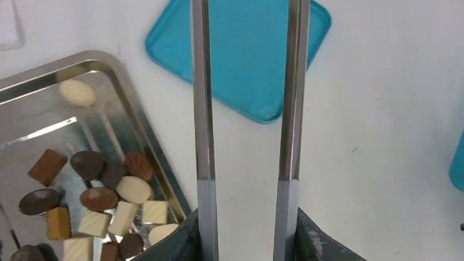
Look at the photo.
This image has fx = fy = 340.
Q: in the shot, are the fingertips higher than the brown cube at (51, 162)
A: No
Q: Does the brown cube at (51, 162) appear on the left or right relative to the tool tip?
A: Left
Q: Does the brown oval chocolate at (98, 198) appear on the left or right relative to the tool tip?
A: Left
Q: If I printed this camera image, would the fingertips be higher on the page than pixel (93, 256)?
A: Yes
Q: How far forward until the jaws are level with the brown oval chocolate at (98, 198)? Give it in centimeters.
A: 11.8 cm
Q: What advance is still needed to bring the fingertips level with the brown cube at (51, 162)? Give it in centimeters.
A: 14.8 cm
